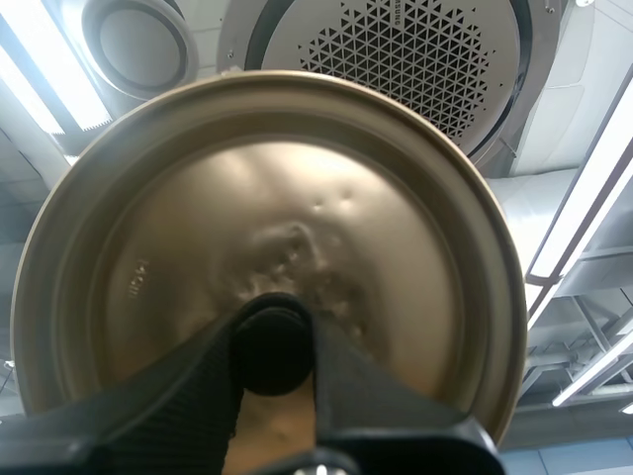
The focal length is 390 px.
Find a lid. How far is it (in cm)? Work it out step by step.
Position in the image: (247, 185)
Opposite edges: (32, 234), (517, 263)
Span in the image = √((517 - 32)² + (263 - 234)²) = 486 px
True span ≈ 15.4 cm
Depth = focal length · true span / span in the image = 390 · 15.4 / 486 = 12.4 cm
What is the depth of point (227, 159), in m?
0.133
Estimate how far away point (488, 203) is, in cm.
12.7
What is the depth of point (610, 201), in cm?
140.3
